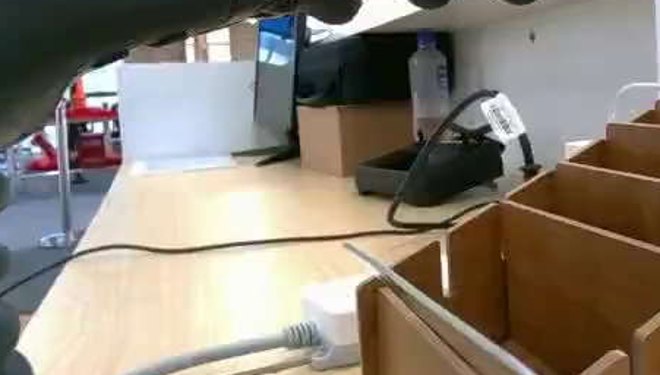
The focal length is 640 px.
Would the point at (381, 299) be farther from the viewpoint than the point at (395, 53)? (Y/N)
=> N.
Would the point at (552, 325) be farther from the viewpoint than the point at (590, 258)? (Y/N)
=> Y.
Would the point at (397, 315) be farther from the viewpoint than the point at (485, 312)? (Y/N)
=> N.
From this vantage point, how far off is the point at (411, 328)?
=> Approximately 170 millimetres.
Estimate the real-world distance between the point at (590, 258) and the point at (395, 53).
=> Approximately 870 millimetres.
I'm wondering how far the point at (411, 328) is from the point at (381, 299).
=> Approximately 28 millimetres.
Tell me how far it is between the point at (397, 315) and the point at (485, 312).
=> Approximately 50 millimetres.
